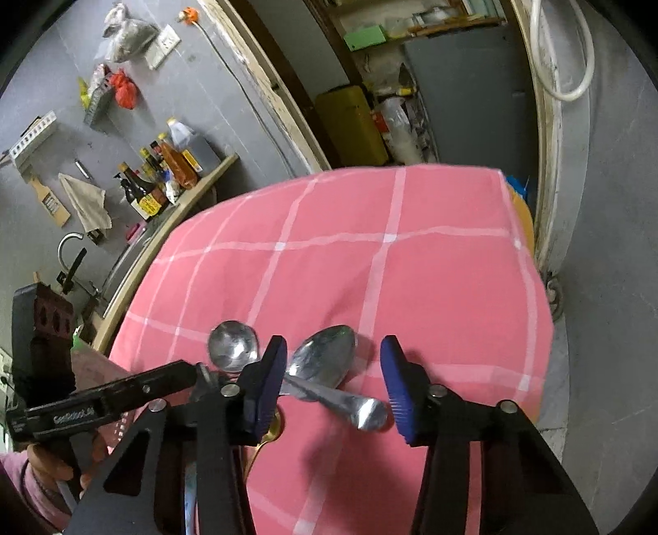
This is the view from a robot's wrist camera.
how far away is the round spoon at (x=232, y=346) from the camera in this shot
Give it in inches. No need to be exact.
7in
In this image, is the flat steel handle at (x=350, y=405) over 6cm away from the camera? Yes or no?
yes
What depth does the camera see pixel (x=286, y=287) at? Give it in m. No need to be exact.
0.19m
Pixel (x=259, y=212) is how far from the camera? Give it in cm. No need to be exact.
27cm
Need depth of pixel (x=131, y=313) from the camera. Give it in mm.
311mm
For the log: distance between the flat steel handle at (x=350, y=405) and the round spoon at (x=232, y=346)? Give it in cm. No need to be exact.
10cm
